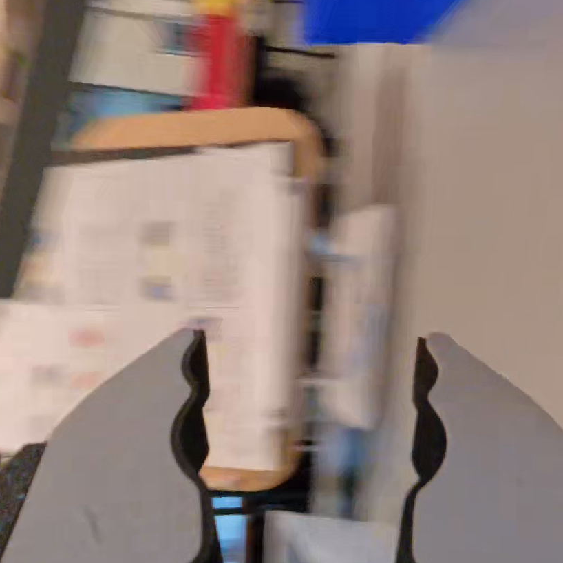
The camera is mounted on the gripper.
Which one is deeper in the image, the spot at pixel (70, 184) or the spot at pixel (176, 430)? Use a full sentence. Comparing the spot at pixel (70, 184) and the spot at pixel (176, 430), the more distant object is the spot at pixel (70, 184).
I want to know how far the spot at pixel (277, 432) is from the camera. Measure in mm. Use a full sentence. From the viewpoint of this photo, the spot at pixel (277, 432) is 464 millimeters away.
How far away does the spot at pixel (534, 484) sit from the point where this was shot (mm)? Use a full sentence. Relative to the camera, the spot at pixel (534, 484) sits at a depth of 76 millimeters.
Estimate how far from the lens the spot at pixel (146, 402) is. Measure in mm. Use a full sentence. From the lens, the spot at pixel (146, 402) is about 99 millimeters away.
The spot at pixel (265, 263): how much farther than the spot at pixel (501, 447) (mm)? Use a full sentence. Subtracting the depth of the spot at pixel (501, 447) from that of the spot at pixel (265, 263) gives 409 millimeters.
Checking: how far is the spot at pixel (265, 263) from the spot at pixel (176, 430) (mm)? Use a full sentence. Between the spot at pixel (265, 263) and the spot at pixel (176, 430), the distance is 404 millimeters.
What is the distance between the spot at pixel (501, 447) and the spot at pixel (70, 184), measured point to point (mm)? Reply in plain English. Straight-line distance, the spot at pixel (501, 447) to the spot at pixel (70, 184): 559 millimeters.
